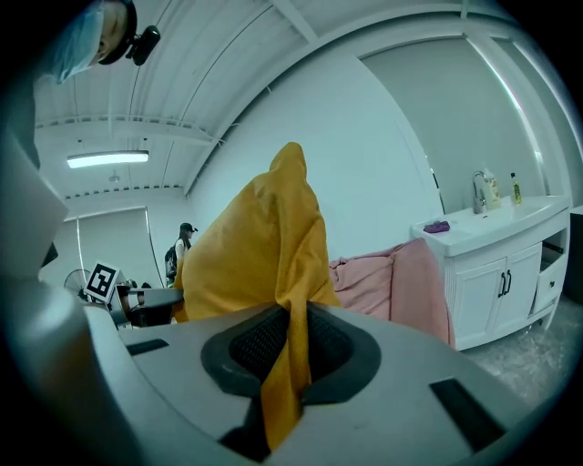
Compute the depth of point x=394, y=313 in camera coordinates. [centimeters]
It's about 32.3 centimeters away.

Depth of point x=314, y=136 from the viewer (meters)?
About 1.070 meters from the camera.

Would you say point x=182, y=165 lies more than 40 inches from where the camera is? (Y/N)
Y

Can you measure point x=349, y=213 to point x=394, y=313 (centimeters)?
About 82.0 centimeters, straight-line.

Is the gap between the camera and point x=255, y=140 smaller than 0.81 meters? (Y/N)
N

